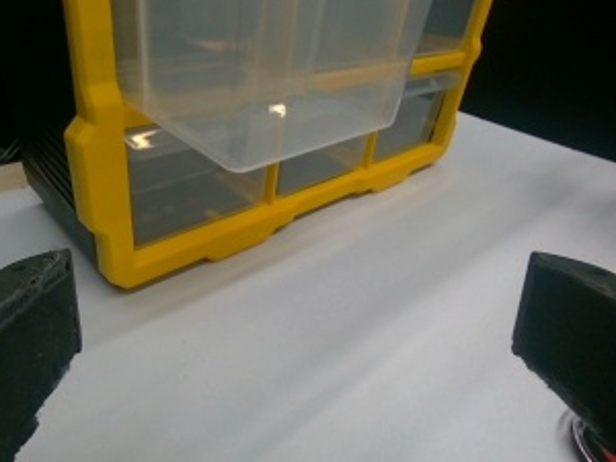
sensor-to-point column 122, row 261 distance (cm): 25.5
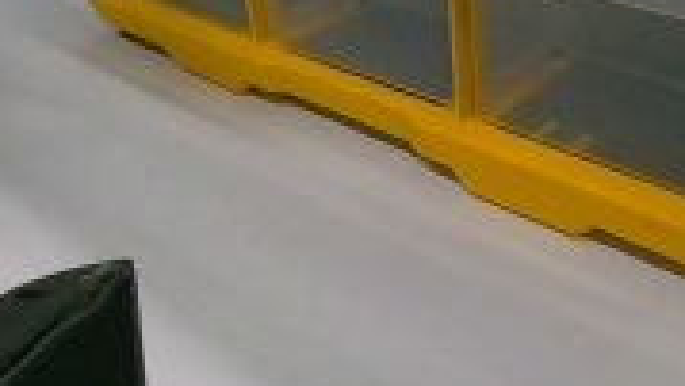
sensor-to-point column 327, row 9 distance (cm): 35.8
